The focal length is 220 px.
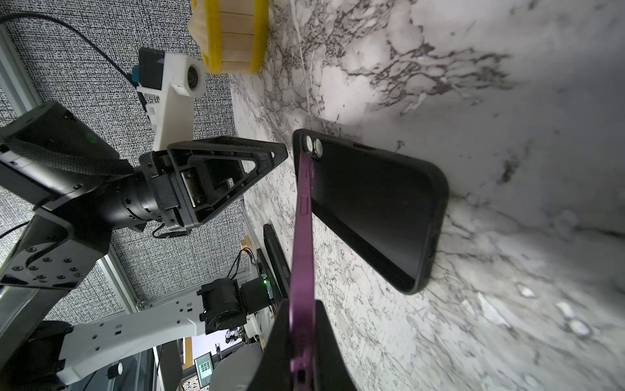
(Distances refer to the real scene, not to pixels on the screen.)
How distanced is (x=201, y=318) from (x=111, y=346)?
12.9cm

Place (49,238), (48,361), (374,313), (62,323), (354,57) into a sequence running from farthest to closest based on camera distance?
1. (62,323)
2. (48,361)
3. (49,238)
4. (374,313)
5. (354,57)

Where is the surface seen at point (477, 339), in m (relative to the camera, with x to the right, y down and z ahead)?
(0.082, 0.066, 0.102)

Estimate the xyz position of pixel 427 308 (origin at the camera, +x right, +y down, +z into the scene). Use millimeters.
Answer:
(71, 64, 125)

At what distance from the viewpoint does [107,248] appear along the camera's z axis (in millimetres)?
233

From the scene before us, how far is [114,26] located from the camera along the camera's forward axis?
1.482ft

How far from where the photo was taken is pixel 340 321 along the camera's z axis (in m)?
0.229

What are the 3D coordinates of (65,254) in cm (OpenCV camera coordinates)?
(-23.0, 6.0, 21.0)

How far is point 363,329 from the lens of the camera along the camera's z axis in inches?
7.51

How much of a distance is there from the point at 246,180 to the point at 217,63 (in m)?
0.165

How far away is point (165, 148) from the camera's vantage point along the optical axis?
203 mm

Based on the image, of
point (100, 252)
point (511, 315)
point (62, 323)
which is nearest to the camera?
point (511, 315)

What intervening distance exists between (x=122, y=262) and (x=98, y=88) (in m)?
0.454

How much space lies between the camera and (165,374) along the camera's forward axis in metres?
0.815

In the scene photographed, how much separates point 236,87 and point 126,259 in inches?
23.07

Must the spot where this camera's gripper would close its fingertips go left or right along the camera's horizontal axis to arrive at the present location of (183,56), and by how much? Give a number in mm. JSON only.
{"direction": "left", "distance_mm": 102}

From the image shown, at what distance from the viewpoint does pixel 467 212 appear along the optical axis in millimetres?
96

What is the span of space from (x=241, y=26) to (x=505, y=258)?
29.1 centimetres

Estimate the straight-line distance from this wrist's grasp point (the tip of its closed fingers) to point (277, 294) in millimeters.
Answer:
393

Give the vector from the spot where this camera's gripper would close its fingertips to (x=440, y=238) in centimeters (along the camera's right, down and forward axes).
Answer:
(7.0, -2.7, 1.5)

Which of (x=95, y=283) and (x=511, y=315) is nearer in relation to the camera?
(x=511, y=315)

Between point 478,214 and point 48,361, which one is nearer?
point 478,214

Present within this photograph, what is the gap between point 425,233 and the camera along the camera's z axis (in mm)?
110

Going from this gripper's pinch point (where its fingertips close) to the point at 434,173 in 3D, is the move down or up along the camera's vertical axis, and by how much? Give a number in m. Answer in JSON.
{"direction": "up", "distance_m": 0.057}

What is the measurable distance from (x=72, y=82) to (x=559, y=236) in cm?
72.0

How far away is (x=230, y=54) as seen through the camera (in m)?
0.264

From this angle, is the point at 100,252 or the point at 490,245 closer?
the point at 490,245
